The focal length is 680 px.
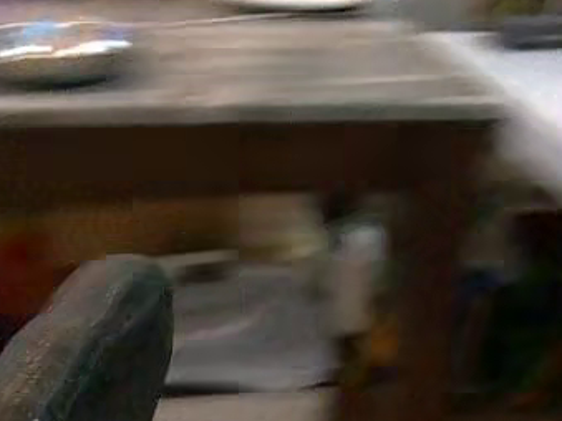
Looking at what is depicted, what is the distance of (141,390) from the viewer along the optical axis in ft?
0.283

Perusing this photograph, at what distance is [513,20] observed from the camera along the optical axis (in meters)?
0.795

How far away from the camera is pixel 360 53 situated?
2.383ft

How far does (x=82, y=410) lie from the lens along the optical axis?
6.9 centimetres

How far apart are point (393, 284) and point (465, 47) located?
0.291 m

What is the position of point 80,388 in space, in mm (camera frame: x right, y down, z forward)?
(-20, 18, 69)

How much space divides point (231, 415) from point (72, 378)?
979 mm

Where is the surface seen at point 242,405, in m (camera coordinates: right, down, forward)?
(-0.055, 0.289, 0.993)

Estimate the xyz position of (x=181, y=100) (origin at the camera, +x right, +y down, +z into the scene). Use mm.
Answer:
(-78, -88, 562)

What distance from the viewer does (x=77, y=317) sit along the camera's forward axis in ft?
0.262

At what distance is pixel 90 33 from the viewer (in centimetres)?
62.8

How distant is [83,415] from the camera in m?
0.069

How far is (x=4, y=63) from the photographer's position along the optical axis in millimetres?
573

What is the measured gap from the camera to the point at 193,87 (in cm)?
59.8
